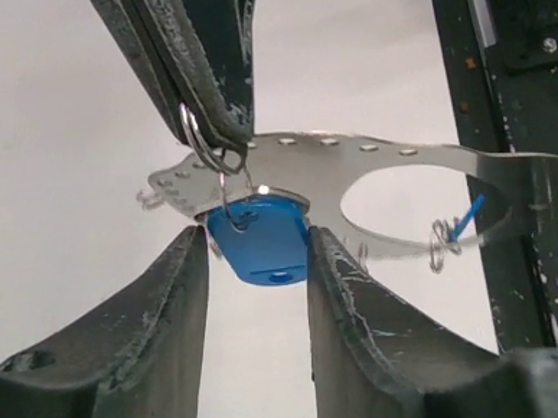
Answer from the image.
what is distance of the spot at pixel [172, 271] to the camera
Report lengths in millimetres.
112 mm
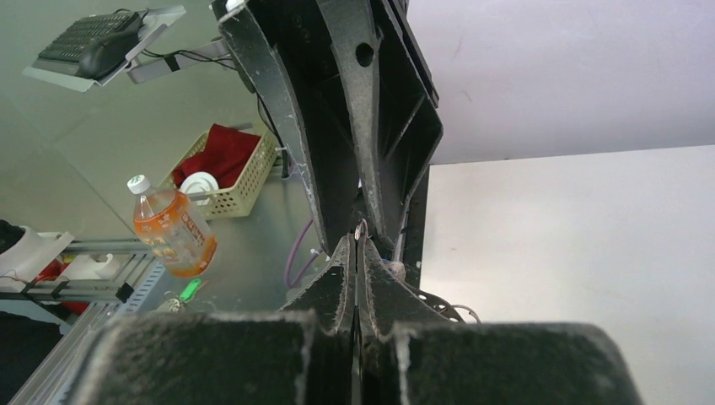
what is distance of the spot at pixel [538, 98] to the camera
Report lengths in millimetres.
694 mm
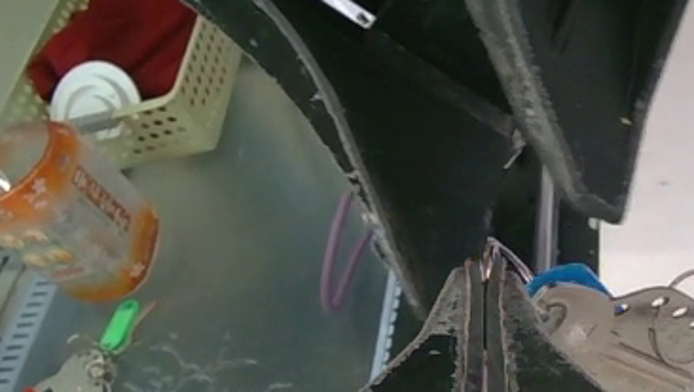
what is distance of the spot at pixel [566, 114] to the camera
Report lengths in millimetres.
150 mm
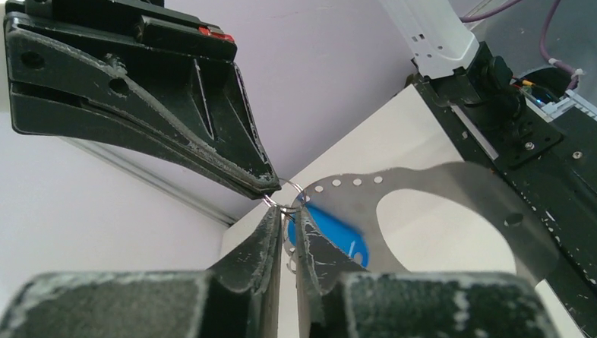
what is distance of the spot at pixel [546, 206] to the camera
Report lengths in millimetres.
401 mm
